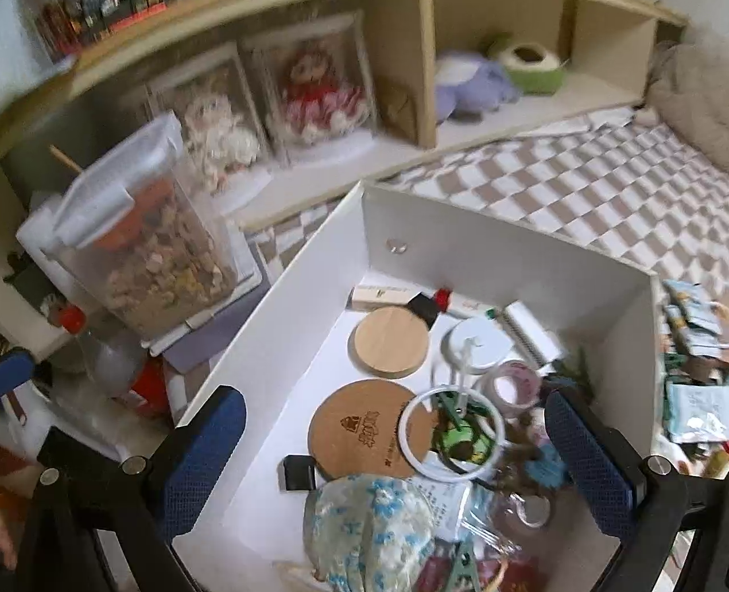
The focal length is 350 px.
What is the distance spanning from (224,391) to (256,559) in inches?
8.55

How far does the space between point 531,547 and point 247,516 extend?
8.75 inches

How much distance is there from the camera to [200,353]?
0.34 m

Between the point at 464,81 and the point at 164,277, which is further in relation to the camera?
the point at 464,81

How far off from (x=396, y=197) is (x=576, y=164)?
39.2 centimetres

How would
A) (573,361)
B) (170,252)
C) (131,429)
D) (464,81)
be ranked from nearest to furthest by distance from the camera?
(170,252) < (573,361) < (131,429) < (464,81)

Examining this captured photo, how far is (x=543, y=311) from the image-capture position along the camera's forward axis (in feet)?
1.00

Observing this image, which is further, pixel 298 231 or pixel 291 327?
pixel 298 231

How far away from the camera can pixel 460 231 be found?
285 mm

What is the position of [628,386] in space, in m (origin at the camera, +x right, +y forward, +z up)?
(0.193, 0.203, -0.069)

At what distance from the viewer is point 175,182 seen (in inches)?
8.74

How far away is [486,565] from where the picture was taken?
18.4cm

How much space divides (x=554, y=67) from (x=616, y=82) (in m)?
0.32

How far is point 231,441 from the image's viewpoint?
9.9 cm

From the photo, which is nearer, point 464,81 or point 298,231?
point 298,231

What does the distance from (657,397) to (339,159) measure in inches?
18.87

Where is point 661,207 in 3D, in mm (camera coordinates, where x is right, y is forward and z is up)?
(474, 409, 142)

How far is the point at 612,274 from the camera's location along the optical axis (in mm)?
233

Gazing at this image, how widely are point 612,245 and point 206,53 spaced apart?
0.56m

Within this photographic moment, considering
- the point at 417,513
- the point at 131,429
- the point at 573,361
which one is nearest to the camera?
the point at 417,513

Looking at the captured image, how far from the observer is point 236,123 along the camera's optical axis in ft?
1.39

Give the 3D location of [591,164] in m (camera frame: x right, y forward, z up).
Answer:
(0.374, 0.474, 0.219)

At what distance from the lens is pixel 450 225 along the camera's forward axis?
285 mm
